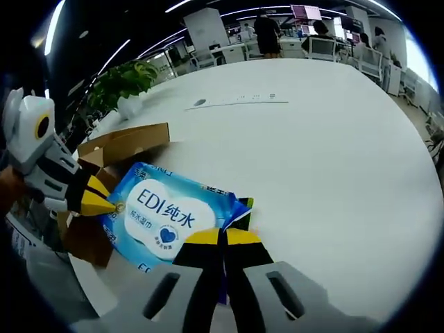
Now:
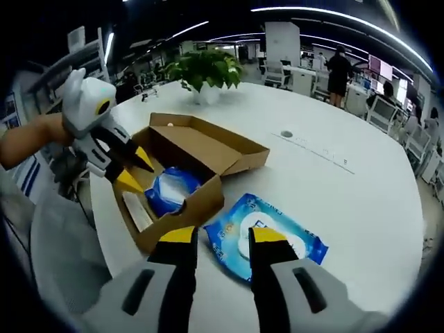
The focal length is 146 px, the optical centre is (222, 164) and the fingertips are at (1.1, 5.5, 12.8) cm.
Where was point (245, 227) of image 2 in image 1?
[130, 202]
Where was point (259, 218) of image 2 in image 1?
[146, 186]
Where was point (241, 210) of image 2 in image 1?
[131, 184]
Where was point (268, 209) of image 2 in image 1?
[158, 174]
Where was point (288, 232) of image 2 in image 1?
[182, 196]
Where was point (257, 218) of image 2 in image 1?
[143, 187]
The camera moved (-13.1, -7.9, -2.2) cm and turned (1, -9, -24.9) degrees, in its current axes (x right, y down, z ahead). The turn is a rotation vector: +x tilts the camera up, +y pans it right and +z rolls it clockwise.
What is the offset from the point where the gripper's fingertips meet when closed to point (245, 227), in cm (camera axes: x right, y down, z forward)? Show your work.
Same point in image 1: (130, 202)
Lens distortion: too large to triangulate
Estimated depth ≈ 19.9 cm
Right of the camera ≈ 3.3 cm
Down from the camera ≈ 9.4 cm
Offset = (right, down, depth) − fingertips = (3.3, 9.4, 19.9) − (1.1, 5.5, 12.8) = (2.2, 3.9, 7.1) cm
Would closing now pinch that exact spot? no
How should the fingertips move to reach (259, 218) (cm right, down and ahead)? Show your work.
Same point in image 1: (146, 186)
Lens distortion: too large to triangulate
Estimated depth ≈ 20.8 cm
Right of the camera ≈ 5.7 cm
Down from the camera ≈ 8.3 cm
Offset = (right, down, depth) − fingertips = (5.7, 8.3, 20.8) − (1.1, 5.5, 12.8) = (4.6, 2.8, 8.0) cm
Would closing now pinch that exact spot? no
